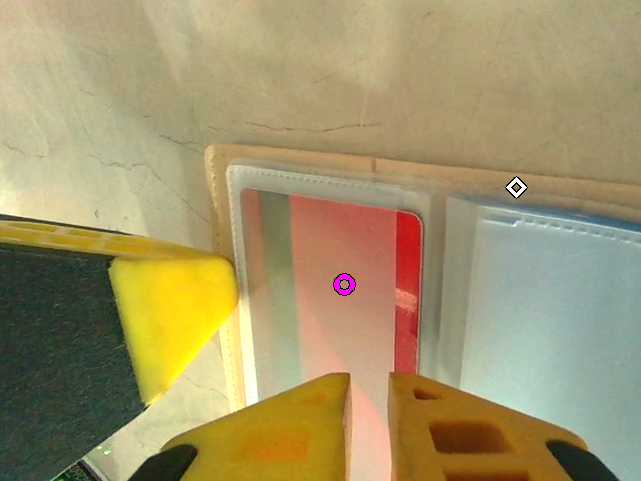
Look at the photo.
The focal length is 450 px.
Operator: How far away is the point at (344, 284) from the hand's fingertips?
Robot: ~32 mm
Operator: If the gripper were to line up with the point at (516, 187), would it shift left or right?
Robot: right
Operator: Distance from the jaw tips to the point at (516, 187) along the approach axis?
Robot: ~13 mm
